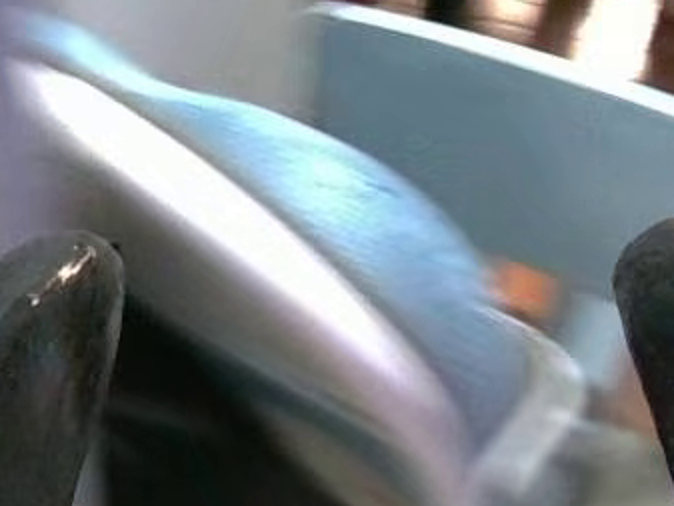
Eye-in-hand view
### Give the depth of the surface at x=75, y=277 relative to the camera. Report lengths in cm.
8.4

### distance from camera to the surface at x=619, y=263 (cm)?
10.1

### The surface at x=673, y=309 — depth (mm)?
87

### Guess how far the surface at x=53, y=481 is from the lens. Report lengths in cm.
8.1

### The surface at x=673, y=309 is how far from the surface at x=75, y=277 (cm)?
6.3

